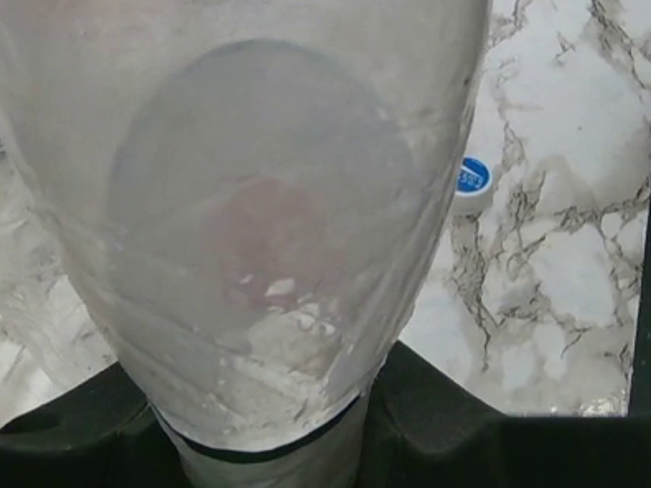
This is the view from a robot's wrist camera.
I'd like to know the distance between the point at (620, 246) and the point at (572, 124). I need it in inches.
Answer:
3.5
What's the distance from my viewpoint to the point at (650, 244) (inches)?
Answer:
12.9
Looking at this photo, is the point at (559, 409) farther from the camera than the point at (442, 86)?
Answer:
yes
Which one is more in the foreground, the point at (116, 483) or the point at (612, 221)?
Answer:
point at (116, 483)
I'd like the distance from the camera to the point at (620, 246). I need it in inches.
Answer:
12.8
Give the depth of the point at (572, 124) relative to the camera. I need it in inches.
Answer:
14.8
